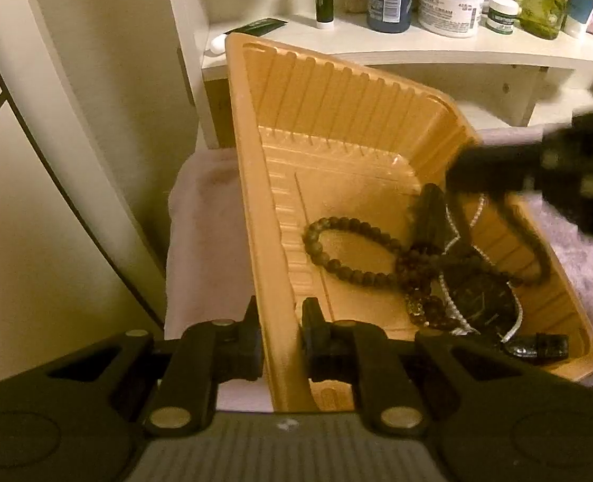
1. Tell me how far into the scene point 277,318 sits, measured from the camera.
Approximately 123mm.
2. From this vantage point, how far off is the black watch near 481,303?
230mm or so.
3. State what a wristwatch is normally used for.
It is worn on the wrist to tell the time.
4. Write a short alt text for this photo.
A gripper holds the edge of a tilted orange tray containing a watch and beaded jewellery, with a shelf of toiletries behind.
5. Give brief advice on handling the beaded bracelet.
Lift it gently without stretching it.
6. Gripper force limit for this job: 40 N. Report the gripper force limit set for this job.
40 N
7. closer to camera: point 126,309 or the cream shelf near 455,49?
The cream shelf near 455,49 is in front.
